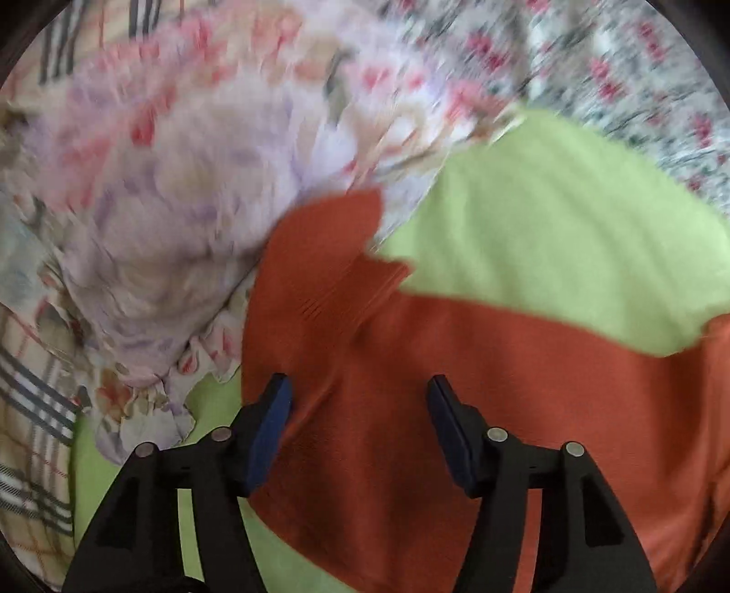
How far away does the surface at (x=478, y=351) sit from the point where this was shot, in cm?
Approximately 12 centimetres.
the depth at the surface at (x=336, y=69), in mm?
Approximately 140 millimetres.
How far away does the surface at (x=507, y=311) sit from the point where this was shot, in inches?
Approximately 5 inches.
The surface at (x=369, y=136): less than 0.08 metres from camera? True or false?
False.
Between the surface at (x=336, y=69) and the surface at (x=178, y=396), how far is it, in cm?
Approximately 23 centimetres.
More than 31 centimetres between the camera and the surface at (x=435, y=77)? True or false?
False.
